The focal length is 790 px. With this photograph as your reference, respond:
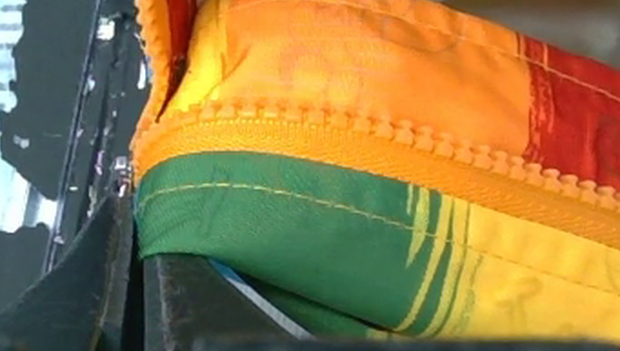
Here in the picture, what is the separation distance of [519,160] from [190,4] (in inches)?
2.34

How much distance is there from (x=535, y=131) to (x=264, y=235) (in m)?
0.05

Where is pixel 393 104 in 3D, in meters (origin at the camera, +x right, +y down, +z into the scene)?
(0.012, -0.011, 0.125)

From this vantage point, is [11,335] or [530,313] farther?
[530,313]

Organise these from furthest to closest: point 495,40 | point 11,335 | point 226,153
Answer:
1. point 495,40
2. point 226,153
3. point 11,335

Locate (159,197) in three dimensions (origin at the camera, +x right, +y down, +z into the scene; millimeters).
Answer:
(-23, 3, 118)

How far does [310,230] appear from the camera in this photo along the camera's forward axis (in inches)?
4.56

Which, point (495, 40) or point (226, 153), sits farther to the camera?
point (495, 40)

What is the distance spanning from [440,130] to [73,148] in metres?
0.26

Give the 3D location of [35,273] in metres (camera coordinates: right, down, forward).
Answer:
(-0.123, 0.045, 0.342)

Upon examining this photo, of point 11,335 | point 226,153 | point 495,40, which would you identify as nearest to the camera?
point 11,335

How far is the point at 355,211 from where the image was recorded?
0.12m

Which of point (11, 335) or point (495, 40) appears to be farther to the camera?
point (495, 40)

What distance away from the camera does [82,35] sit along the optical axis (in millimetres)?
371

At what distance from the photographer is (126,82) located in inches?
14.21

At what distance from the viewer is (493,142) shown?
132 mm

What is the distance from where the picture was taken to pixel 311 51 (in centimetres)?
12.5

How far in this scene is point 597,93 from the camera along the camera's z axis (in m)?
0.15

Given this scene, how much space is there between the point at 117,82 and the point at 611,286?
0.27 meters

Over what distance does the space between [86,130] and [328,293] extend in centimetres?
26.4

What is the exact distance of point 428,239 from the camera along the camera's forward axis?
0.12 meters

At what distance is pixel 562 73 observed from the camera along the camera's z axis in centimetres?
14.8

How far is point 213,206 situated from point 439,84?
0.139ft
